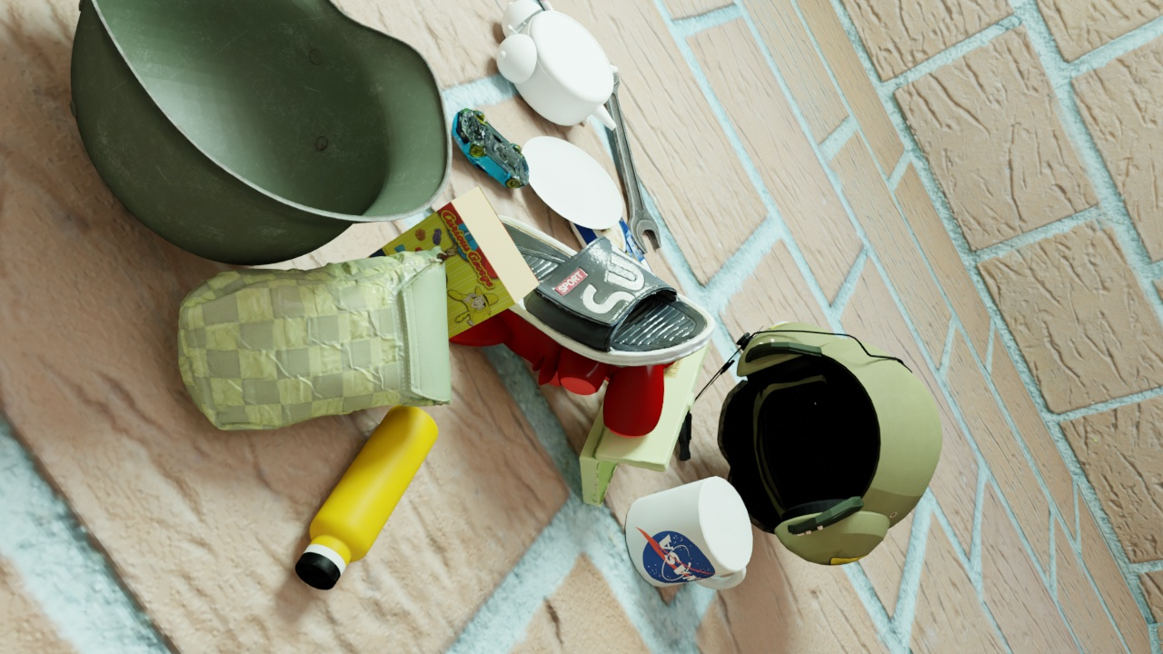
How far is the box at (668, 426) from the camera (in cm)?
82.6
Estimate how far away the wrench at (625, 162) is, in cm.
107.5
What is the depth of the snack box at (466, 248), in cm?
66.1
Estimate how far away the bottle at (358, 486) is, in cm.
58.7
